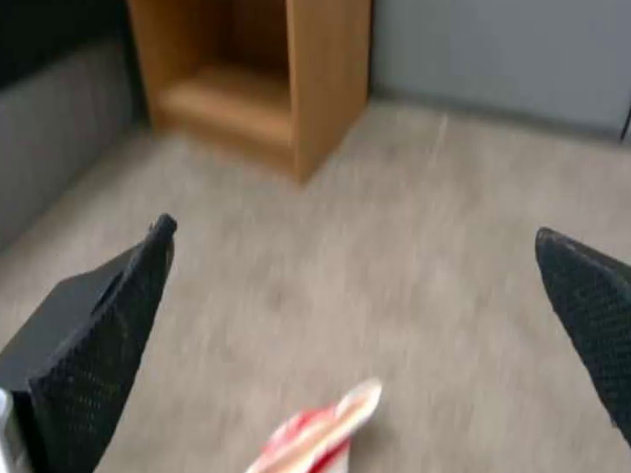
How far away from the viewer does the red-and-white packet @ (309, 450) sit in m? No need to be exact. -> about 0.39 m
Please report the distance between the lens and the point at (51, 232). I need it in m. No need to be exact. -> about 0.71 m
Is the point at (72, 114) more in the foreground than the point at (365, 93)? Answer yes or no. -> yes
What distance separates the point at (527, 233) from the camera in m? No need to be exact. -> about 0.67 m
